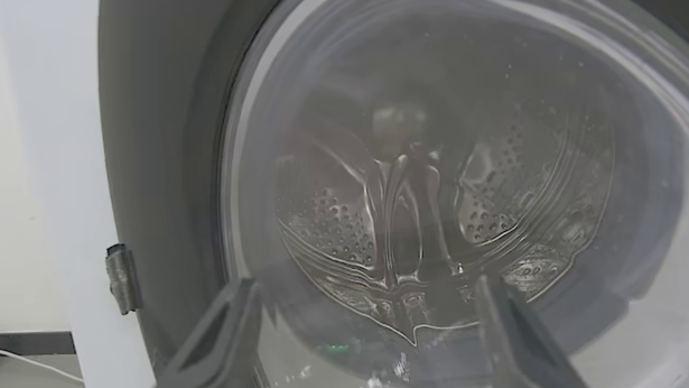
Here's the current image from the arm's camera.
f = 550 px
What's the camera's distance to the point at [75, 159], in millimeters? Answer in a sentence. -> In this image, the depth of the point at [75, 159] is roughly 381 mm.
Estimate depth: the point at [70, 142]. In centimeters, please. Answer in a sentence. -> The point at [70, 142] sits 37.8 cm from the camera.
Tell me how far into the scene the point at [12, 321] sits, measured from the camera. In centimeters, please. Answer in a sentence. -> The depth of the point at [12, 321] is 108.8 cm.
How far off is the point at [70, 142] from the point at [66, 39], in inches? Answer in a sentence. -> The point at [70, 142] lies at a distance from the point at [66, 39] of about 2.5 in.
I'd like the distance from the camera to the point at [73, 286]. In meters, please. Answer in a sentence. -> The camera is separated from the point at [73, 286] by 0.408 m.
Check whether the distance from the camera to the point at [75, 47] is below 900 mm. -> yes
